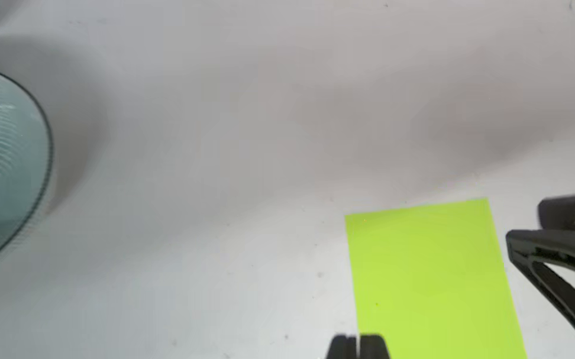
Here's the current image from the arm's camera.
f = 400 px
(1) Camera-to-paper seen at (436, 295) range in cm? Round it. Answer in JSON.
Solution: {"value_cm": 28}
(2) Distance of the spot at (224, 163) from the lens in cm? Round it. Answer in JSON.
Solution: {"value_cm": 30}
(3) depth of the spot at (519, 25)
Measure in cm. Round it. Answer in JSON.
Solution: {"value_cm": 35}
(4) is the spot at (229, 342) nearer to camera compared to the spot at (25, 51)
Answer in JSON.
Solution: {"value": true}
